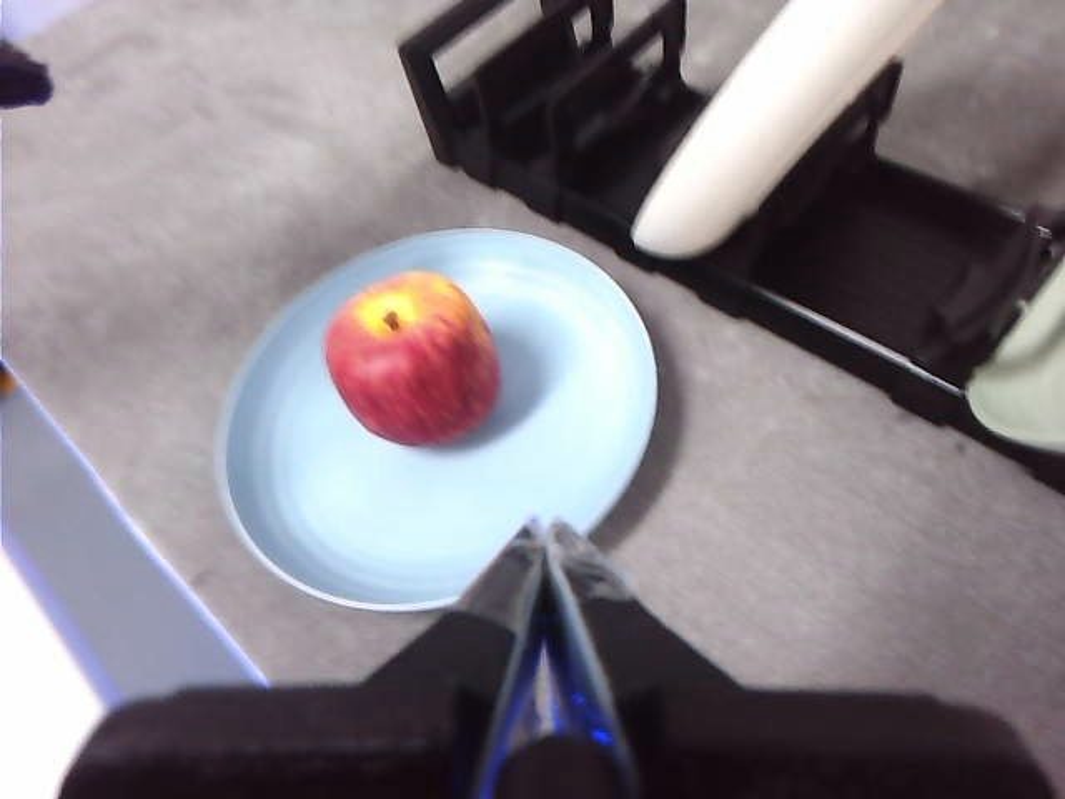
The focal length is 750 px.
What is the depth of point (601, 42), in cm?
44.0
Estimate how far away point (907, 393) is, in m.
0.317
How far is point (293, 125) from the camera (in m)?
0.503
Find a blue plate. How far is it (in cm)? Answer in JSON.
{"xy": [363, 520], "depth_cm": 33.0}
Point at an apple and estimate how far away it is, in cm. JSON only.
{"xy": [411, 362], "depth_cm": 29.2}
